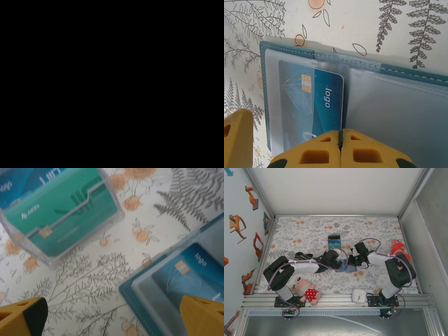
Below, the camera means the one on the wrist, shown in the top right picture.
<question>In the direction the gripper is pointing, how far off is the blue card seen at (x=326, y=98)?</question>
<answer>2.0 centimetres in the pointing direction.</answer>
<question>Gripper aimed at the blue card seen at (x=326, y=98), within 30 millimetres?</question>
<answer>Yes.</answer>
